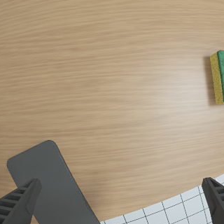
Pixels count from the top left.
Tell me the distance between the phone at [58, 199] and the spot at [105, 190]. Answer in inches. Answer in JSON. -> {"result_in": 2.4}
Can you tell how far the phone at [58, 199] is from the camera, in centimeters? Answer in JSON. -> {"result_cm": 24.6}
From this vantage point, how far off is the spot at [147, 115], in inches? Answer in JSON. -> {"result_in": 10.2}
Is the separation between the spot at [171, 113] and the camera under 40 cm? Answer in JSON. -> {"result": true}
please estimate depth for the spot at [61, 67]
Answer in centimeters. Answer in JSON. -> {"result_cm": 25.9}
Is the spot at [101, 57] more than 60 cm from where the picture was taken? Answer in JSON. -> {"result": false}
